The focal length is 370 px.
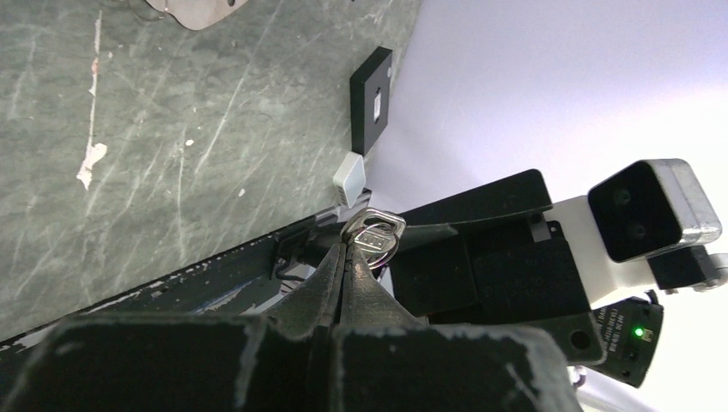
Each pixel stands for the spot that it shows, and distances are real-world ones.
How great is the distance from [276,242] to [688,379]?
0.741 metres

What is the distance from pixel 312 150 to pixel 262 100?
6.06 inches

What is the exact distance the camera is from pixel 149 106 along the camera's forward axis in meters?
0.272

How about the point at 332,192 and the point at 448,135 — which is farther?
the point at 448,135

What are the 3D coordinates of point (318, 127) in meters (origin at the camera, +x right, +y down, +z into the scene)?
(-0.063, -0.114, 0.521)

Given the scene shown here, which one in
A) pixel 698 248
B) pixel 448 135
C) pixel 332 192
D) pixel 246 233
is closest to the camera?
pixel 698 248

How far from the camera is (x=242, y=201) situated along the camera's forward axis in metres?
0.426

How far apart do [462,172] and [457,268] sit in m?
0.628

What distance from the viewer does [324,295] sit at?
9.1 centimetres

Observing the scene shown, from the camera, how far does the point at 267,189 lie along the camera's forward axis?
0.465 metres

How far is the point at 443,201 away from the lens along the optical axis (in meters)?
0.190

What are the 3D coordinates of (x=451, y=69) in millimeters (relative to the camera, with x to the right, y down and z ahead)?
(184, -288, 764)

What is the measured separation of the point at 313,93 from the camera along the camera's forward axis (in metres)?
0.475

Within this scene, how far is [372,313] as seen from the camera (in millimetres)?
80

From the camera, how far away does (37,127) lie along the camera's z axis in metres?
0.212

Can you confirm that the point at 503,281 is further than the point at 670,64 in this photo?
No

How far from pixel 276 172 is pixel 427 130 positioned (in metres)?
0.436
